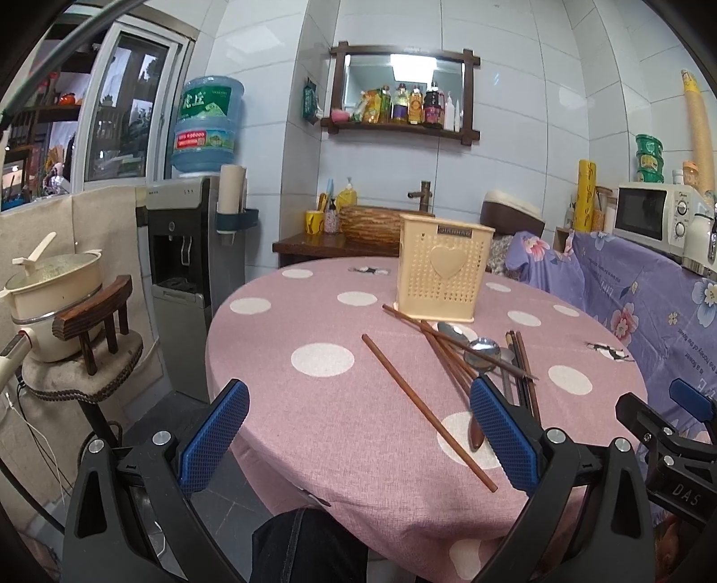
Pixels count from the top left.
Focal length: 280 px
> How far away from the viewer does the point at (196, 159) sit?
75.7 cm
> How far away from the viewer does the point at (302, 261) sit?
100.2 cm
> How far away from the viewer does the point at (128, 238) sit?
74.4 cm
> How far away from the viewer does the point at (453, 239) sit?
37.6 cm
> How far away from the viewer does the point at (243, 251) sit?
107.3 cm
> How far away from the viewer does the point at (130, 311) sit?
79.7 cm
